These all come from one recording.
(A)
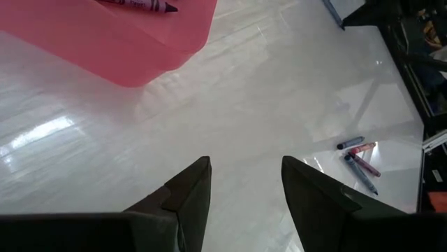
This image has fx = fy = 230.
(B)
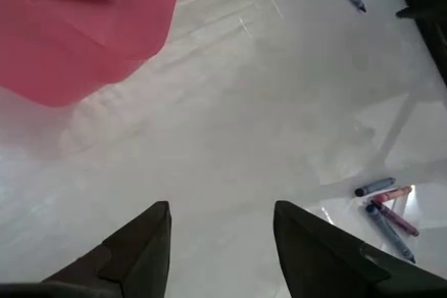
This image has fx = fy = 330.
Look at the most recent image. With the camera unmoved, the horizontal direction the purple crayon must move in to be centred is left.
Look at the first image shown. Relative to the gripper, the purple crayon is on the right.
